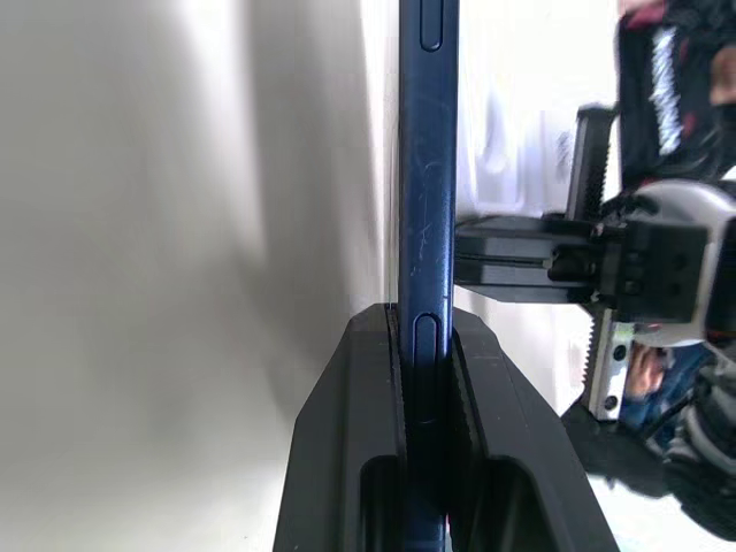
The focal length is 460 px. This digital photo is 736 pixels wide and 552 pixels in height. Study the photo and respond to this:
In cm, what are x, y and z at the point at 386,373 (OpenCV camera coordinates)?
(0.3, 1.4, 6.7)

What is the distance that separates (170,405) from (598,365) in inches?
5.72

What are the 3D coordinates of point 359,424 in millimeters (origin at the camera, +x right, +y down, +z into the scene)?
(-1, 19, 59)

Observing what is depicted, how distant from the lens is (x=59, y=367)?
78mm

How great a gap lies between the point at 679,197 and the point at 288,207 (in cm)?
13.6

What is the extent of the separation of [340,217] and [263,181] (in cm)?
2.7

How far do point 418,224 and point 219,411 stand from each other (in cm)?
6.2

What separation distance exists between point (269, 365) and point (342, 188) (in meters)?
0.054

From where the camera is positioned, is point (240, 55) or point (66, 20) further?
point (240, 55)

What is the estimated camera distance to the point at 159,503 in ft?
0.295

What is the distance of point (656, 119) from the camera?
2.944 feet

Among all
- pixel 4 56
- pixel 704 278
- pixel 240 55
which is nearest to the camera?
pixel 4 56

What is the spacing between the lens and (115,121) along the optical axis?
84mm

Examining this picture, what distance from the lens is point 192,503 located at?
3.73 inches

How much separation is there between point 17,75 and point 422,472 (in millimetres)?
92

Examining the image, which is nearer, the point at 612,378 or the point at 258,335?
the point at 258,335

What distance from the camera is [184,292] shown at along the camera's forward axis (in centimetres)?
9.4

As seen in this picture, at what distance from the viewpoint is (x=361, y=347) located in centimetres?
7.4

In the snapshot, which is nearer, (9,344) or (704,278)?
(9,344)

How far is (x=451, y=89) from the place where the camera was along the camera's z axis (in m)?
0.073

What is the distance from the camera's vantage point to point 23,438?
0.074 m

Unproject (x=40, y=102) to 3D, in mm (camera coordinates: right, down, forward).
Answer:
(-55, -30, 75)

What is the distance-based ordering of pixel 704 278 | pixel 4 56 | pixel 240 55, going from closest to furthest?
pixel 4 56 < pixel 240 55 < pixel 704 278
